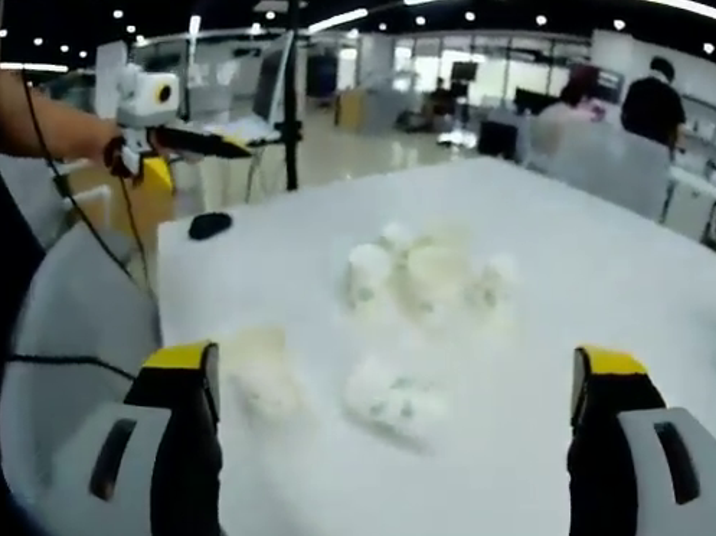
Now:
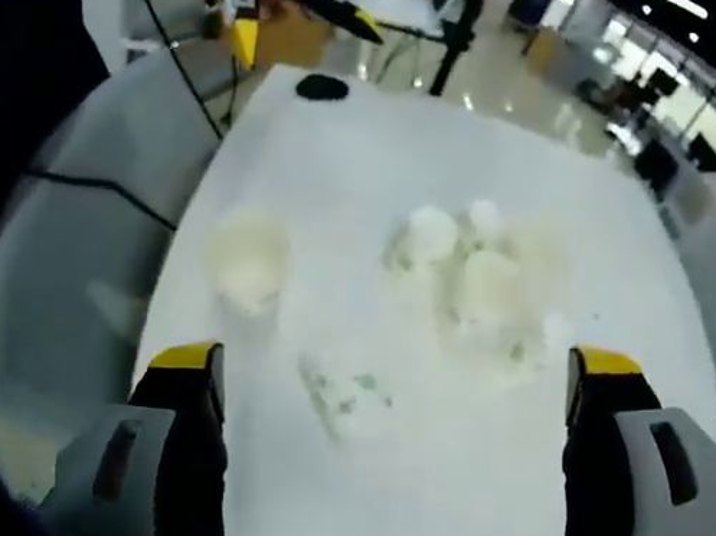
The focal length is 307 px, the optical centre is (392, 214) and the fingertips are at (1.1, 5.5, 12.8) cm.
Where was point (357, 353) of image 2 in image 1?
[379, 370]
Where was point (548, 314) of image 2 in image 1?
[489, 261]
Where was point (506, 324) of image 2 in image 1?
[464, 286]
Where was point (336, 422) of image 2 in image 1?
[409, 429]
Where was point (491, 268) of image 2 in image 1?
[428, 258]
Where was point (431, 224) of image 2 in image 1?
[366, 256]
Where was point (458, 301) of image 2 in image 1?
[422, 294]
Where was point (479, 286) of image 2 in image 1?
[427, 273]
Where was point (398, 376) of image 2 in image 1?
[420, 368]
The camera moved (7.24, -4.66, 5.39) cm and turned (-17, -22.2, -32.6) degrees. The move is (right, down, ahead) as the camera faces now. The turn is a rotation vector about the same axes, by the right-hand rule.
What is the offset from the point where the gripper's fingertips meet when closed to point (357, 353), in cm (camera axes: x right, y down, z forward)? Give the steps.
Same point in image 1: (379, 370)
Lens distortion: too large to triangulate
Estimated depth ≈ 27.5 cm
Right of the camera ≈ -3.4 cm
Down from the camera ≈ 13.5 cm
Offset = (right, down, depth) - fingertips = (-3.4, 13.5, 27.5) - (1.1, 5.5, 12.8) = (-4.5, 8.0, 14.7) cm
Would the fingertips close on that exact spot? no
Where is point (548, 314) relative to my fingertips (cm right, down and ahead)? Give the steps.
Same point in image 1: (489, 261)
Lens distortion: too large to triangulate
Estimated depth ≈ 26.5 cm
Right of the camera ≈ 15.4 cm
Down from the camera ≈ 9.9 cm
Offset = (right, down, depth) - fingertips = (15.4, 9.9, 26.5) - (1.1, 5.5, 12.8) = (14.3, 4.4, 13.7) cm
Would the fingertips close on that exact spot? no
